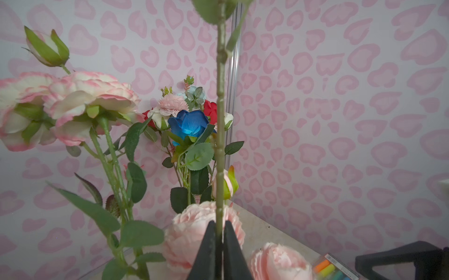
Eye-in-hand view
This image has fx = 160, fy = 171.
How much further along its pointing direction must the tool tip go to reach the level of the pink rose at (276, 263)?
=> 2.1cm
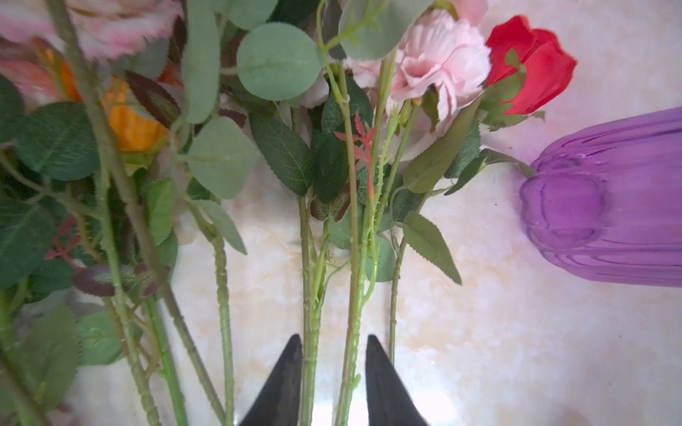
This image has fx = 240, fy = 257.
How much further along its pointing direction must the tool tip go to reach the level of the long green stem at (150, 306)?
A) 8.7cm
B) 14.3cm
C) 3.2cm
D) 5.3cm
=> D
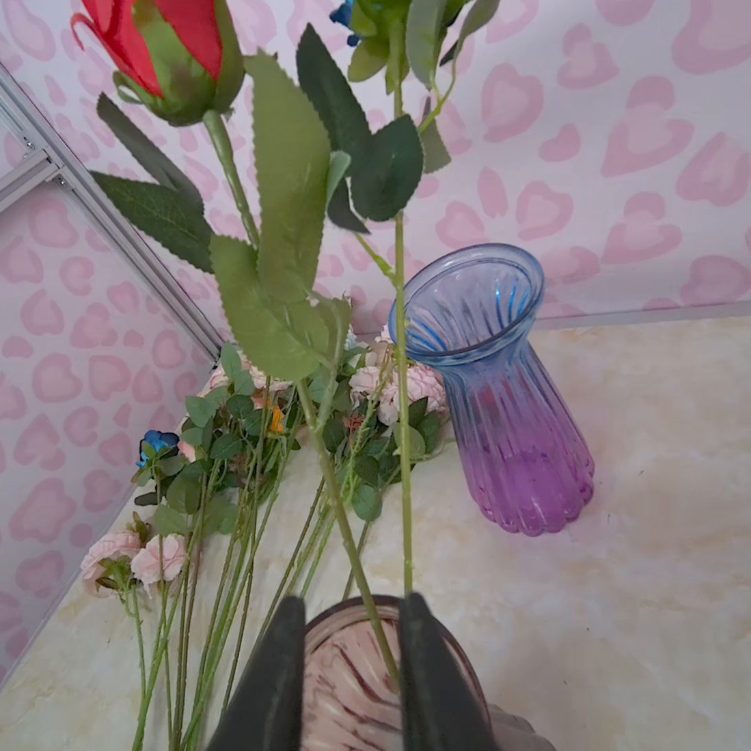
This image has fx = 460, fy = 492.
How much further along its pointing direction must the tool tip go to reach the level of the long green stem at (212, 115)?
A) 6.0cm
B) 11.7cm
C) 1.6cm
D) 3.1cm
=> B
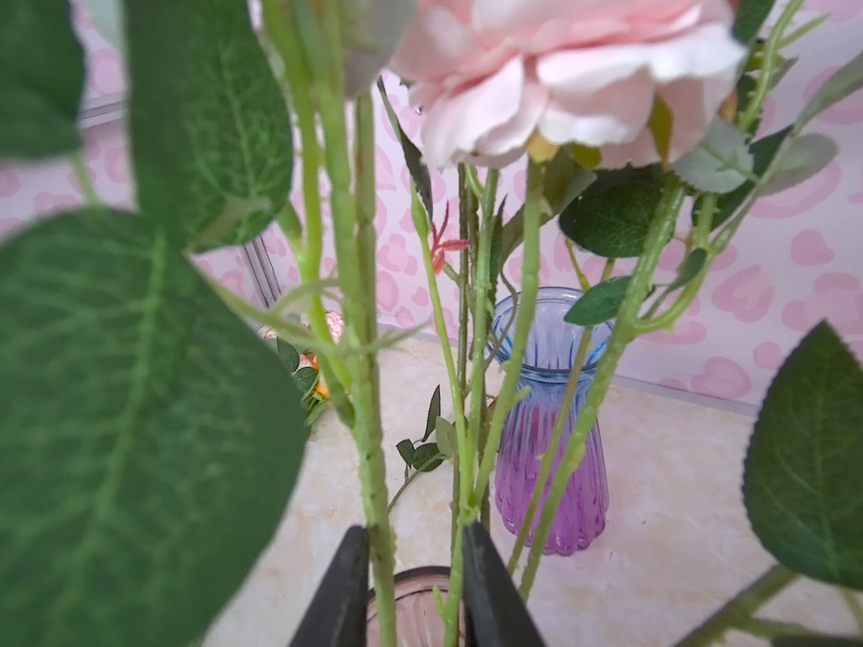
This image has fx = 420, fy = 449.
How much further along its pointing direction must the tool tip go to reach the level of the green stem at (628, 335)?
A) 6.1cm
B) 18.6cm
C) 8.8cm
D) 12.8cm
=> A
